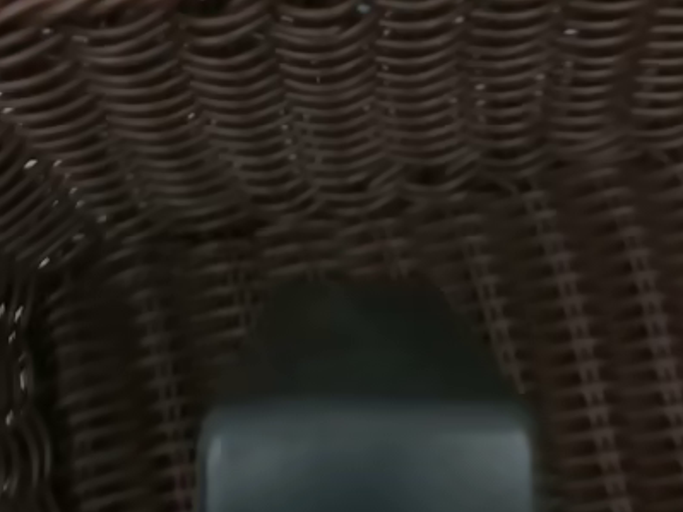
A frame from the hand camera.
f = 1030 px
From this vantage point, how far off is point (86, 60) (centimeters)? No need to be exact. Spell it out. twenty-three centimetres
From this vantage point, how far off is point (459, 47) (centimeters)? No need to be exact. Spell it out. twenty-five centimetres
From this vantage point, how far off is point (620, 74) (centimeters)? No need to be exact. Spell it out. twenty-six centimetres
